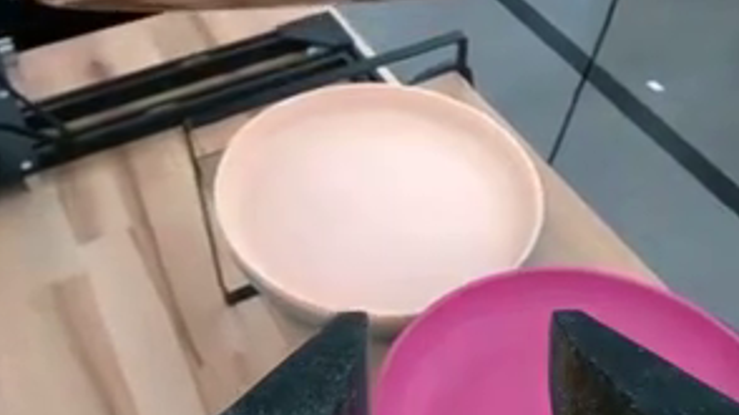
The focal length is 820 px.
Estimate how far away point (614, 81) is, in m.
2.166
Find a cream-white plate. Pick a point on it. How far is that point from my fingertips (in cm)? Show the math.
Where the fingertips would meet: at (473, 337), depth: about 10.9 cm
Cream-white plate: at (378, 197), depth: about 50.5 cm
Forward = object depth - fingertip depth = 50.5 - 10.9 = 39.6 cm
Right of the fingertips: about -2.1 cm
Down from the fingertips: about -1.9 cm
Total distance = sqrt(forward^2 + right^2 + down^2) = sqrt(39.6^2 + (-2.1)^2 + (-1.9)^2) = 39.7 cm
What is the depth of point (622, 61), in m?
2.235
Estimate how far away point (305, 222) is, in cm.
48.7
